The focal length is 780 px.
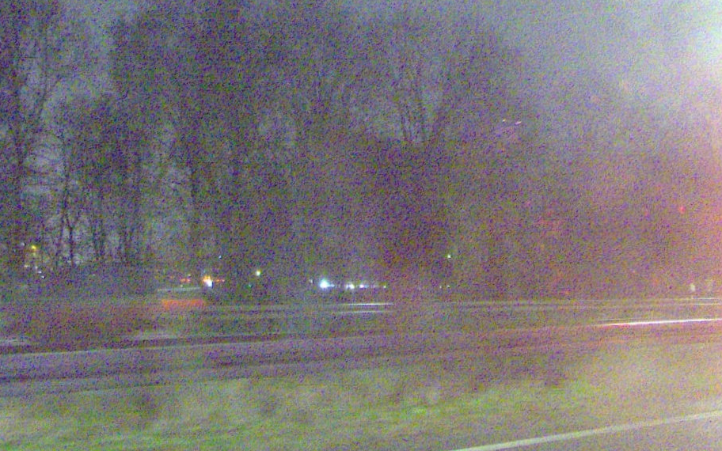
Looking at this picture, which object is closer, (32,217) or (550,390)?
(550,390)

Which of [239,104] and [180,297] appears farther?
[239,104]

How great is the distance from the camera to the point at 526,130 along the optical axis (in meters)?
27.7

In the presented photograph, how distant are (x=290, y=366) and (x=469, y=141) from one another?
69.2ft

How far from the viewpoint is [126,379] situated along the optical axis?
240 inches

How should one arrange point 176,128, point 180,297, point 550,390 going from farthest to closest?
point 176,128 > point 180,297 > point 550,390

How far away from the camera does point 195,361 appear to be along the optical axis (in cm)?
645

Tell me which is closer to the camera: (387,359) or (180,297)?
(387,359)

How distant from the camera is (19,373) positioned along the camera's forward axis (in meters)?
5.51

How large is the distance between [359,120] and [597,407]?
20.0 m

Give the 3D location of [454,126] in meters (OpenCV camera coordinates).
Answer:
(3.13, -3.30, 28.04)

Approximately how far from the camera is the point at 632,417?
7.63 m

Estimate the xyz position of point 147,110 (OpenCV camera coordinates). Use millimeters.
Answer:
(-5957, -3097, 21291)

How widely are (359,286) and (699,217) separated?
43220 millimetres

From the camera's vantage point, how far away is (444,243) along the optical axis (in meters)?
28.4

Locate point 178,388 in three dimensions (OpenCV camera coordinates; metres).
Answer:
(-1.65, 1.41, 6.85)

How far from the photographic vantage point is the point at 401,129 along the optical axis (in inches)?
1264

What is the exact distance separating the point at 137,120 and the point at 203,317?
10818 mm

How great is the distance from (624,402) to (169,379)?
185 inches

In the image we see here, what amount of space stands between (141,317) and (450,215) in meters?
16.8

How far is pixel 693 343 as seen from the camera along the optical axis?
37.8ft

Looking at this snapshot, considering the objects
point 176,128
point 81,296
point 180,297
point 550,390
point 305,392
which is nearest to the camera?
point 305,392

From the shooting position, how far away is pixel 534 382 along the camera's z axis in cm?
892
